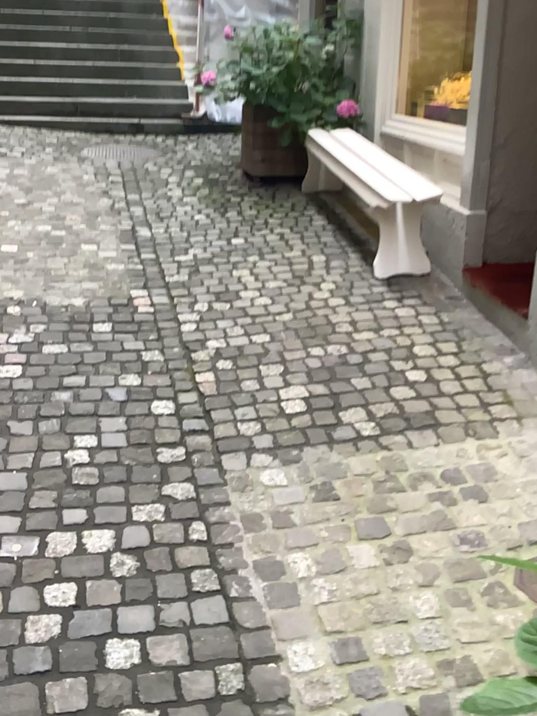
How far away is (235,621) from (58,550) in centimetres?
54

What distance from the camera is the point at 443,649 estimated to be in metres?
2.06

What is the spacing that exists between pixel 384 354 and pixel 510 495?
1.01 meters

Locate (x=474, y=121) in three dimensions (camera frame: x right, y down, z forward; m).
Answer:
(0.99, -1.13, 3.96)

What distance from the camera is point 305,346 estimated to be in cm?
355

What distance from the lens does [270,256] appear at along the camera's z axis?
15.1 ft

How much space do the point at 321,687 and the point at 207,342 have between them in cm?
188

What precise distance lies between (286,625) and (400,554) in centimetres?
41

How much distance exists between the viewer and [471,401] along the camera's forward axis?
3105 millimetres

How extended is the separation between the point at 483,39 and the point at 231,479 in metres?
2.51

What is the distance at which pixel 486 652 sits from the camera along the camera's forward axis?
2045 mm

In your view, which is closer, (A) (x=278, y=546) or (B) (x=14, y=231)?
(A) (x=278, y=546)

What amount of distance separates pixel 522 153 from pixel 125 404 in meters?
2.21

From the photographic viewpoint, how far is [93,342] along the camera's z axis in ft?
11.7

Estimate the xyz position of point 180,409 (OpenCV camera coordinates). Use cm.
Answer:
(-33, 19, 310)

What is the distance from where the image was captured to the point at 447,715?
1.88 meters

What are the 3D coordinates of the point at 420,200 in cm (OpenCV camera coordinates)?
(79, -82, 434)

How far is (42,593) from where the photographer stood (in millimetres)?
2159

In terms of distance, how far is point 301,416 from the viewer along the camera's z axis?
3049mm
